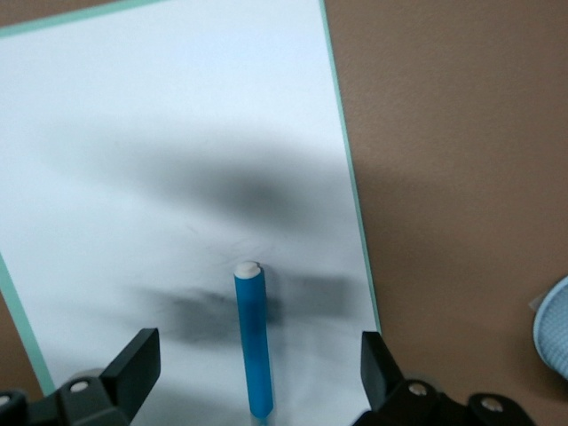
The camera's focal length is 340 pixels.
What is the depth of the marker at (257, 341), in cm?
20.1
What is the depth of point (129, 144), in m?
0.191
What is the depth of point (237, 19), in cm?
18.1
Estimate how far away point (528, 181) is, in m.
0.203
